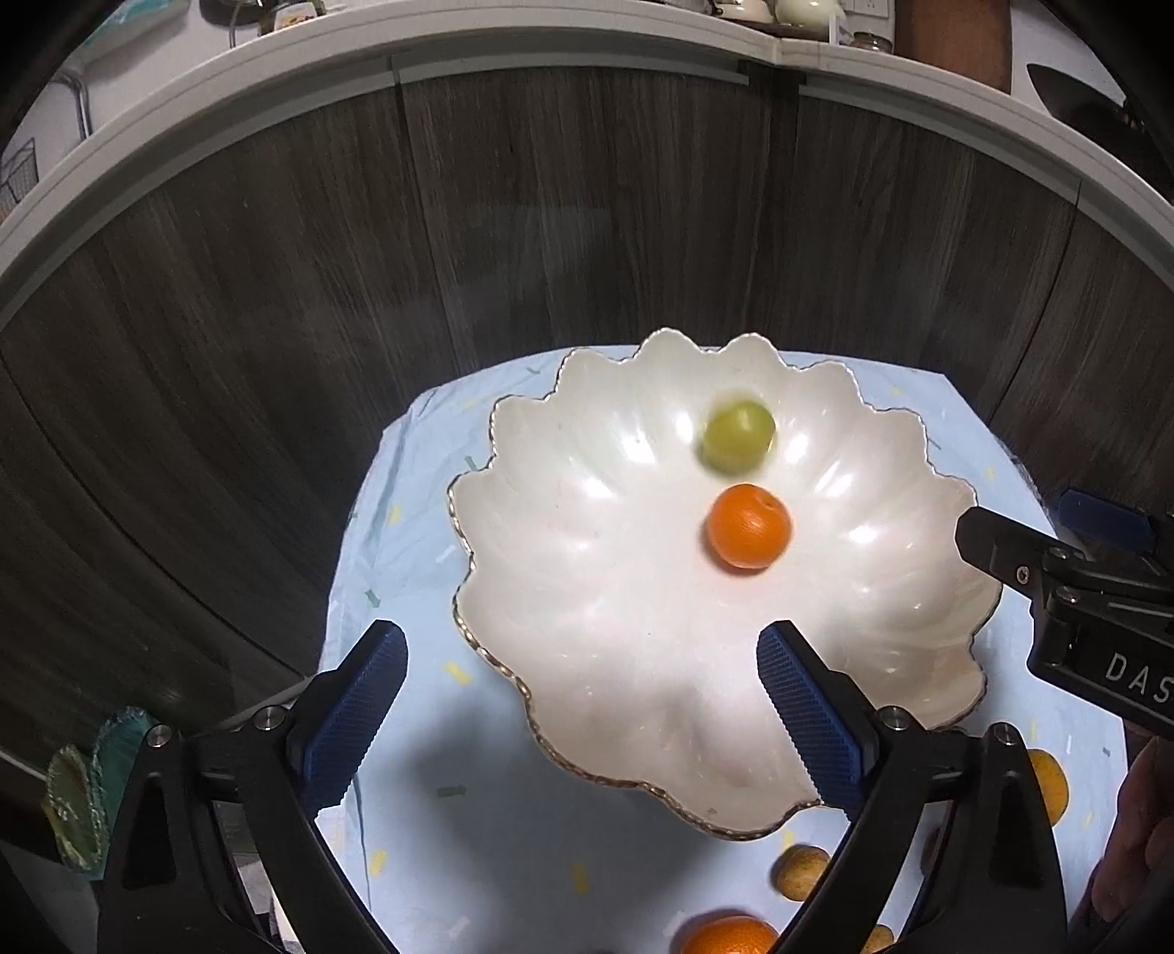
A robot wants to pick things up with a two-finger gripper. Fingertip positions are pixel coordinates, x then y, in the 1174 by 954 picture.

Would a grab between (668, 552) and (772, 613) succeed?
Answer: No

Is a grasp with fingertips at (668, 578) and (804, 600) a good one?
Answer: No

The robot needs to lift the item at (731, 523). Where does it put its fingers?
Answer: [[688, 517], [795, 571]]

